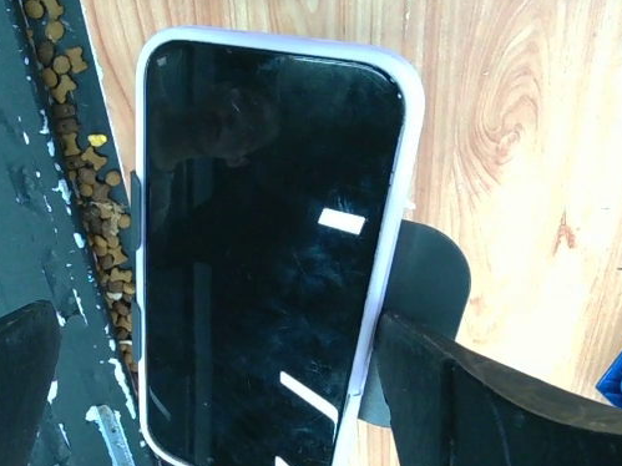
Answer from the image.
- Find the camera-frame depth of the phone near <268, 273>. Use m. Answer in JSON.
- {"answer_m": 0.15}
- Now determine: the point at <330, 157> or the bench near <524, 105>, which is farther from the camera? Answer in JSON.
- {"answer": "bench near <524, 105>"}
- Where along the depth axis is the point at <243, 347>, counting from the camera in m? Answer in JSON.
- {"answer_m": 0.16}
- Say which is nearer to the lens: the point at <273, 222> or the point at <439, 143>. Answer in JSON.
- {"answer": "point at <273, 222>"}
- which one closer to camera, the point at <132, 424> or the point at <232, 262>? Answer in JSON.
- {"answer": "point at <232, 262>"}
